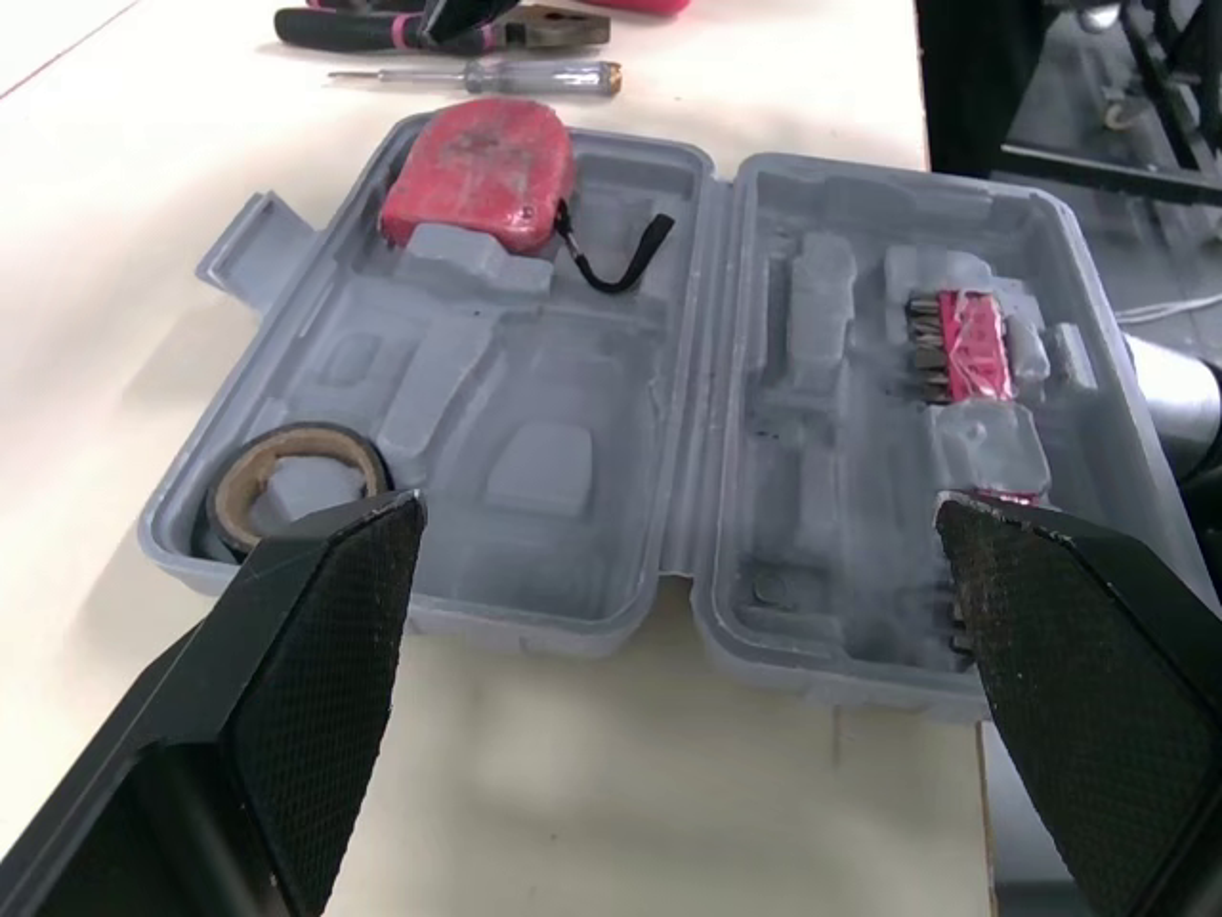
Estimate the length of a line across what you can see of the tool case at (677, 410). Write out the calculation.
Physical span ~ 25.1 cm
Opposite edges: (244, 353), (1171, 477)
Apparent span = sqrt((1171 - 244)**2 + (477 - 353)**2) = 935 px
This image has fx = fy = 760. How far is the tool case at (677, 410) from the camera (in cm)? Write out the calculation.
Distance = focal length * physical span / apparent span = 760 * 25.1 / 935 = 20.4 cm
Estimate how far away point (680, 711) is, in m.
0.166
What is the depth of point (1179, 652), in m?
0.062
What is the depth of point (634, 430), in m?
0.209
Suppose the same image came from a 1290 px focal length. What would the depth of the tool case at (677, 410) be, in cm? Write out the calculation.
Distance = focal length * physical span / apparent span = 1290 * 25.1 / 935 = 34.6 cm
